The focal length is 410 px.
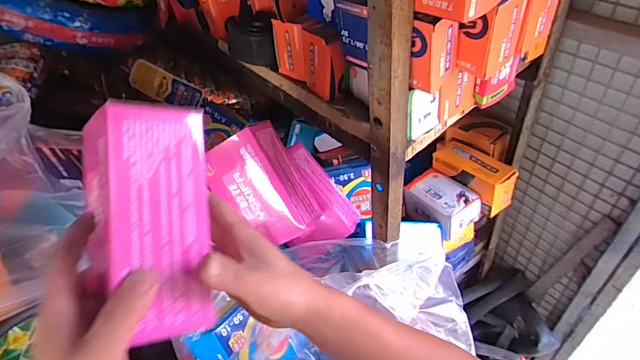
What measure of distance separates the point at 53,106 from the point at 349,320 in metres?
0.926

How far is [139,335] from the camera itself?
0.272 m

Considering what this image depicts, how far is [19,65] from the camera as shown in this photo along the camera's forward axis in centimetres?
63.6

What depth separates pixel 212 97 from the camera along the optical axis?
33.46 inches

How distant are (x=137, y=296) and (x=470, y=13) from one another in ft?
1.026

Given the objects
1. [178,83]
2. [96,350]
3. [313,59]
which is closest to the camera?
[96,350]

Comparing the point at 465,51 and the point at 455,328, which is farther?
the point at 455,328

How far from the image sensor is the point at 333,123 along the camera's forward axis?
0.499 metres

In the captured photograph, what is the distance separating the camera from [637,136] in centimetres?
54.6

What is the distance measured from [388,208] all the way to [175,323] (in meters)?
0.290

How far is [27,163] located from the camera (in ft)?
1.332

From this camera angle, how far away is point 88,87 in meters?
0.932

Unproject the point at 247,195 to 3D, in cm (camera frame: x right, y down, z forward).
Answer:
(-9.8, 2.1, 55.7)

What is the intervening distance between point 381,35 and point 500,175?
0.378m

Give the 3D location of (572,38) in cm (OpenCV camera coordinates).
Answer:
(33.1, -18.5, 53.9)

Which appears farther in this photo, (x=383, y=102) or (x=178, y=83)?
(x=178, y=83)

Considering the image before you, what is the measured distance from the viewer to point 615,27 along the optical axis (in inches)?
19.32

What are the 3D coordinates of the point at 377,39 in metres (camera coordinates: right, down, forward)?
(0.050, -0.122, 0.359)

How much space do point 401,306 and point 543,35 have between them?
364 mm

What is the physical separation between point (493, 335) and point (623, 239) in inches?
15.29

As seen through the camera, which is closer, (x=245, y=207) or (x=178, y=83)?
(x=245, y=207)

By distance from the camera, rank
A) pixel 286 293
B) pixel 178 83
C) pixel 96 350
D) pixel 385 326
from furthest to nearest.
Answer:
pixel 178 83, pixel 385 326, pixel 286 293, pixel 96 350

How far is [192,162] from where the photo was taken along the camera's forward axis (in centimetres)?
30.7
